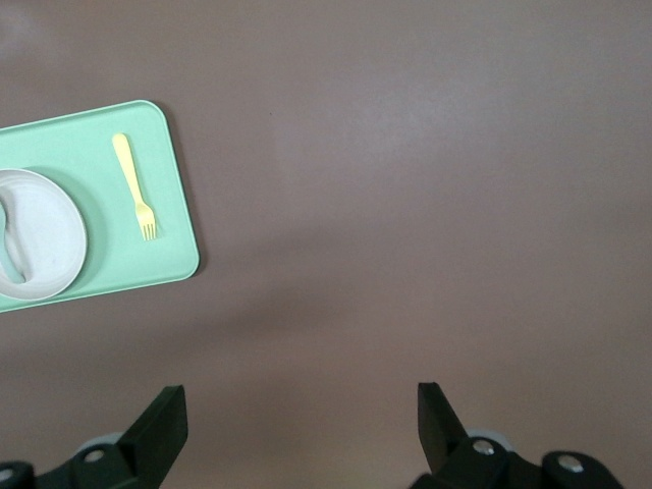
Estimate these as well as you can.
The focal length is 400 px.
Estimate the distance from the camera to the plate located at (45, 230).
~59.1 cm
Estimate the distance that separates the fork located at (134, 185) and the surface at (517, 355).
~63.2 cm
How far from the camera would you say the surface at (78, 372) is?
~64.0 cm
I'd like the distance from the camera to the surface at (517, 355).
~60.8 cm
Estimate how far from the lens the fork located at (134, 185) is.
~57.6 cm
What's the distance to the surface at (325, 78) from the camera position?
~54.6 cm
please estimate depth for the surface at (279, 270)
~59.8 cm
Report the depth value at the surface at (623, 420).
~62.1 cm
